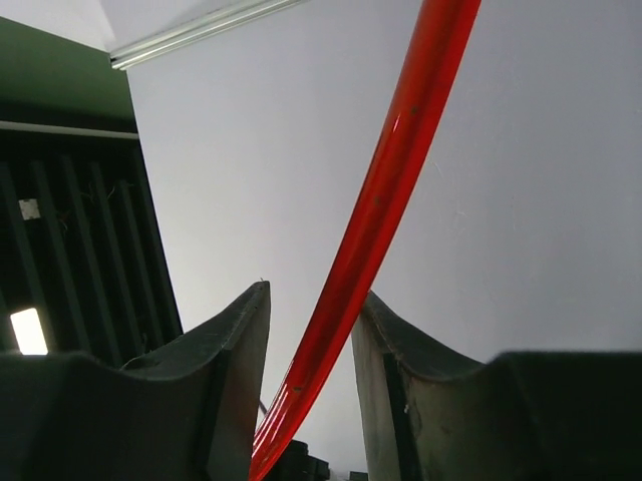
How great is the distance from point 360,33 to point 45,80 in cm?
154.9

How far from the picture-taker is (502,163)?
0.65 meters

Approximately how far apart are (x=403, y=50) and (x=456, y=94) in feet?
0.39

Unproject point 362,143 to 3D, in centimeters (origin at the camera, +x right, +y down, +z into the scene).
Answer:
(8.6, -18.5, 72.0)

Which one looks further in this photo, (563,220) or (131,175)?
(131,175)

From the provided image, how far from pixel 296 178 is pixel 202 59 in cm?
31.4

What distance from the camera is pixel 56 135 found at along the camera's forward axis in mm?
1835

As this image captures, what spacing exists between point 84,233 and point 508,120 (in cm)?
190.9

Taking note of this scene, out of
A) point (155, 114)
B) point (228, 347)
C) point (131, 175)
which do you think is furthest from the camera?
point (131, 175)

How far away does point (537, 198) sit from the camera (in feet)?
2.12

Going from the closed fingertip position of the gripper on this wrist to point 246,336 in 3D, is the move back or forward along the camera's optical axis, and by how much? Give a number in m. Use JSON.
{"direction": "back", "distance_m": 0.051}

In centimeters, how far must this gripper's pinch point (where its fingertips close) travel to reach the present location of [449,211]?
60.2

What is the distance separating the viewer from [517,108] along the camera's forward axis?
629 mm

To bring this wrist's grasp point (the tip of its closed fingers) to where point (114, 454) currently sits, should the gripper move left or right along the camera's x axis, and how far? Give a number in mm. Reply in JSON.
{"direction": "left", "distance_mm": 20}

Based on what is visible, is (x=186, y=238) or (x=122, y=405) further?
(x=186, y=238)

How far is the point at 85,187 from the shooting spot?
1.94 m

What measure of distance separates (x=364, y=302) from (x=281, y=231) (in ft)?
2.29

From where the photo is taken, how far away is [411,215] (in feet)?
2.36

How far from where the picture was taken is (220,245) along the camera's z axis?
867 mm

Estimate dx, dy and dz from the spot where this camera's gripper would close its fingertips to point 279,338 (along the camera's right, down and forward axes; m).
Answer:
(-0.077, 0.187, 0.718)

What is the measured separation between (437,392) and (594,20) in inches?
29.25

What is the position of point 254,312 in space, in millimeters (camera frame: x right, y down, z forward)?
(-17, 19, 110)

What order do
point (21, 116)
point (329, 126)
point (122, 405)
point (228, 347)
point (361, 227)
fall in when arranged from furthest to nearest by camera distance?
point (21, 116)
point (329, 126)
point (361, 227)
point (228, 347)
point (122, 405)

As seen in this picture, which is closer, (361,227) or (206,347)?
(206,347)

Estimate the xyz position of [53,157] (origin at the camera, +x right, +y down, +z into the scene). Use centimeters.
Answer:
(-124.4, -41.4, 185.1)

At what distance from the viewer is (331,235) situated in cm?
77.4

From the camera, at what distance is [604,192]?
24.02 inches
